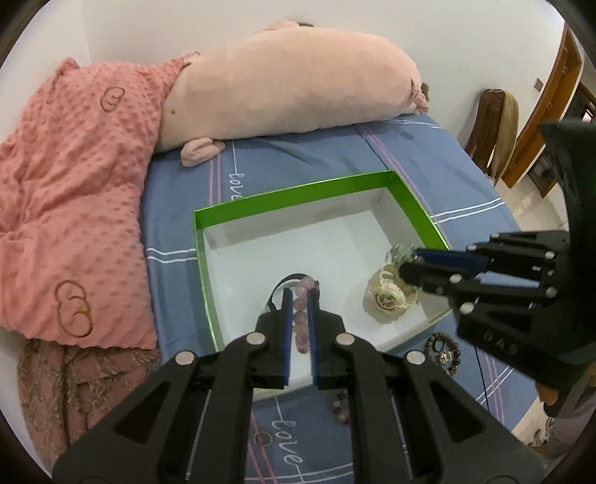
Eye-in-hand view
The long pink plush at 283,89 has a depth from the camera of 34.9 cm.
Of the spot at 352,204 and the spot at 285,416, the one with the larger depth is the spot at 352,204.
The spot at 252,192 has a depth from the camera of 35.7 cm.
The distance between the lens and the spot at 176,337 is 23.3 cm.
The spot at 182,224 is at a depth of 31.8 cm.
